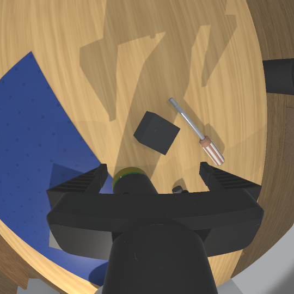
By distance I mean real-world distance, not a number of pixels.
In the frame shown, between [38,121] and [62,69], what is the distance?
6.4 centimetres

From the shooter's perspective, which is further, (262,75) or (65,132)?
(262,75)

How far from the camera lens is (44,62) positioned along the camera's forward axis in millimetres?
134

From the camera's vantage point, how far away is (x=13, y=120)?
139mm

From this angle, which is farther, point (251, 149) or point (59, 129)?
point (251, 149)

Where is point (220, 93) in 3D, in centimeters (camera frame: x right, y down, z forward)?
(10.5, -7.7, 20.1)

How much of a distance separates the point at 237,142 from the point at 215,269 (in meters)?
0.454

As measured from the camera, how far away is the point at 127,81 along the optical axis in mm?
166

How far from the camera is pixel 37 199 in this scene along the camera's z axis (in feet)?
0.570

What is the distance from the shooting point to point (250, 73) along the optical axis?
20.6cm

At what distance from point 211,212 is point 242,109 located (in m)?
0.218

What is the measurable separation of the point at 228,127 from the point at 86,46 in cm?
22.3

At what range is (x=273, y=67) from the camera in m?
0.253

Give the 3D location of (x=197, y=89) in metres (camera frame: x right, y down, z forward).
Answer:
(0.066, -0.076, 0.191)

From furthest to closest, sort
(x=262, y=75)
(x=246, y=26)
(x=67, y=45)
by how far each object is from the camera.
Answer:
1. (x=262, y=75)
2. (x=246, y=26)
3. (x=67, y=45)

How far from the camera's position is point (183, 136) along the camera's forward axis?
20.5cm

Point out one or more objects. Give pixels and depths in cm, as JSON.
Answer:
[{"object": "screwdriver", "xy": [203, 139], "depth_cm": 20.0}, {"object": "block", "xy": [156, 132], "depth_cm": 15.8}]

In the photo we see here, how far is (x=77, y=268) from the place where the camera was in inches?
9.05
